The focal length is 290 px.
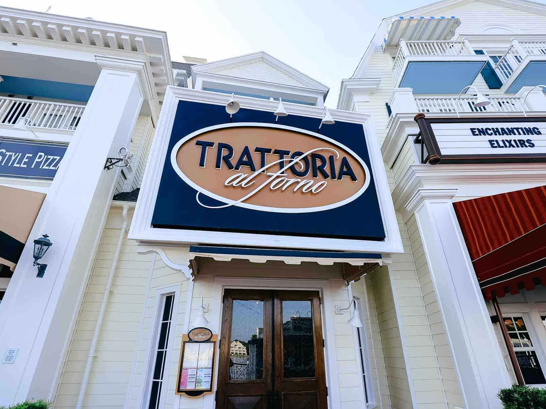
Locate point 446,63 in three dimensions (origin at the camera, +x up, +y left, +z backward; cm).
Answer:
(427, -528, -859)

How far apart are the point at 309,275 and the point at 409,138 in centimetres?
379

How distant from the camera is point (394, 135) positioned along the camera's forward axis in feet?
22.6

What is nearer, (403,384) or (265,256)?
(265,256)

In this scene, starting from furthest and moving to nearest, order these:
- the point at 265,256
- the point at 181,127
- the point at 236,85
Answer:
the point at 236,85, the point at 181,127, the point at 265,256

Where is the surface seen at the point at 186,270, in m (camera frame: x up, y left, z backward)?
(-0.96, 1.26, -4.21)

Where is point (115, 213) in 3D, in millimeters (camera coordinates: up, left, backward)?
(-216, 3759, -6926)

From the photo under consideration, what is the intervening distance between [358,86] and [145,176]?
23.7 ft

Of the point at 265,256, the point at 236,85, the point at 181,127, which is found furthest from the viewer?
the point at 236,85

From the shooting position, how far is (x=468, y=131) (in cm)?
612

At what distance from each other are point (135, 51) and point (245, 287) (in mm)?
7226

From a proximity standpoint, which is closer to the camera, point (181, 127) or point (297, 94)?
point (181, 127)

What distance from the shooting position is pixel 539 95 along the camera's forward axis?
7.02 m

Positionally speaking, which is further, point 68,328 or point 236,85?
point 236,85

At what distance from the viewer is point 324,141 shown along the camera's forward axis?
5652 mm

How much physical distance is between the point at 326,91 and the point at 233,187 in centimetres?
692

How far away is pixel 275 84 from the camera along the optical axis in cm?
963

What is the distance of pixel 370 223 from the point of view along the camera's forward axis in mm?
4888

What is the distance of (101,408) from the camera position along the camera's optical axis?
5249mm

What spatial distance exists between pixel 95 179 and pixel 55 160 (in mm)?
1253

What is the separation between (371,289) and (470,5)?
42.1 ft

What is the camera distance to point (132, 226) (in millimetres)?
4104

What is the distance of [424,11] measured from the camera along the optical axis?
36.8ft
